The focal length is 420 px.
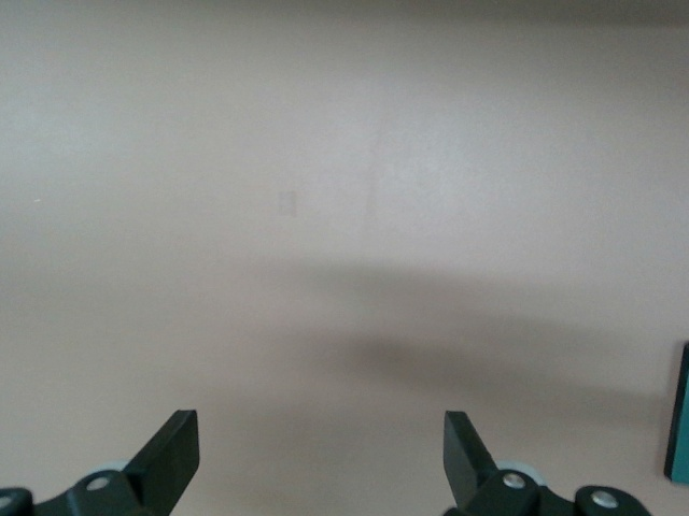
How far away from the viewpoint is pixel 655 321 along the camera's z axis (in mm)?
435

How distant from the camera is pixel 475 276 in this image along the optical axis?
45.8 centimetres

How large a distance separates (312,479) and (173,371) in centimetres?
22.1

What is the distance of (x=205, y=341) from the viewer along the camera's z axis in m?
0.516

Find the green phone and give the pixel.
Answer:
[678,414]

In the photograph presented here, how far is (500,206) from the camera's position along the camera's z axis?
445 millimetres

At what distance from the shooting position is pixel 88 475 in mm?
105

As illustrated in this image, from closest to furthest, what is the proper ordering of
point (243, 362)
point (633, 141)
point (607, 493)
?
1. point (607, 493)
2. point (633, 141)
3. point (243, 362)

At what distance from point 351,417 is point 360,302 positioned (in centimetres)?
14.1

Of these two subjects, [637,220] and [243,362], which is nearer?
[637,220]

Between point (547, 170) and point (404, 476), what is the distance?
38.5 cm

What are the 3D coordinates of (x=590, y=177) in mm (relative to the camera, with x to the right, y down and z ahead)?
(251, -88, 428)

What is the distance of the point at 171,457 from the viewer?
0.129 metres

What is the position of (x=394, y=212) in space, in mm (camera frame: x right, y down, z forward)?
(52, -56, 462)

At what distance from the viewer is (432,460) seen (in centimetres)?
48.9

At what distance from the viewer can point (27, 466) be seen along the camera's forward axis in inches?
22.69

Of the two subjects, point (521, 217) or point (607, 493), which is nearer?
point (607, 493)

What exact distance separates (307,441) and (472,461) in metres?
0.436
